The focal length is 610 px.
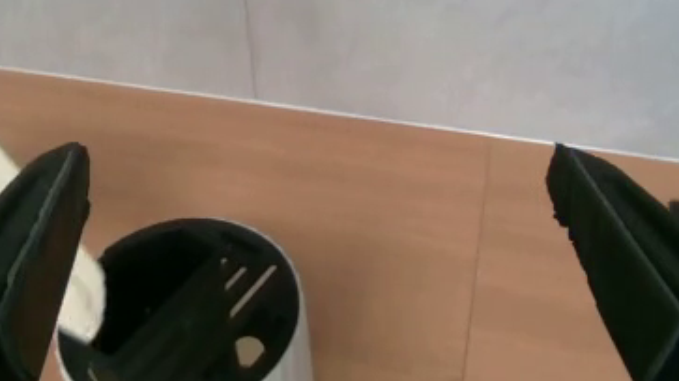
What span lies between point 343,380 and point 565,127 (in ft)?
1.291

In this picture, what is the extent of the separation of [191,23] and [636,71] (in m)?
0.511

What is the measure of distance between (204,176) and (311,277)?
21.5 centimetres

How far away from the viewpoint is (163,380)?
31.4cm

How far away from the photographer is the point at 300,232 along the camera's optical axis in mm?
690

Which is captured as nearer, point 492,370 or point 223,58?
point 492,370

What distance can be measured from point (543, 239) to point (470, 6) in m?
0.261

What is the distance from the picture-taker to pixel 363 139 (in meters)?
0.776

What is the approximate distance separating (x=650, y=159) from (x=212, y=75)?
0.540m

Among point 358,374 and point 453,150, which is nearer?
point 358,374

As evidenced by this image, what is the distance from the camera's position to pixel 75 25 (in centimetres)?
79.9

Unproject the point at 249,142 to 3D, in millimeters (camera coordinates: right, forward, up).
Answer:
(-120, 788, 61)

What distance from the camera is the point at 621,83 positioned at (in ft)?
2.211

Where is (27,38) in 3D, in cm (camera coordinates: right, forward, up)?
(-45.5, 83.6, 22.1)

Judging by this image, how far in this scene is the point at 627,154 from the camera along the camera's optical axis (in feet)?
2.391

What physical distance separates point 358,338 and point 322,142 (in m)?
0.284

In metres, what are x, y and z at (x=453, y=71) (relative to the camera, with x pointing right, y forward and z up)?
(0.127, 0.712, 0.136)

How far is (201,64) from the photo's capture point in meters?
0.794

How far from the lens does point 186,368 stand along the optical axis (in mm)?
323

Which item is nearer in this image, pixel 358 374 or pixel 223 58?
pixel 358 374

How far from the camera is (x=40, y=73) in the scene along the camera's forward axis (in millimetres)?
878
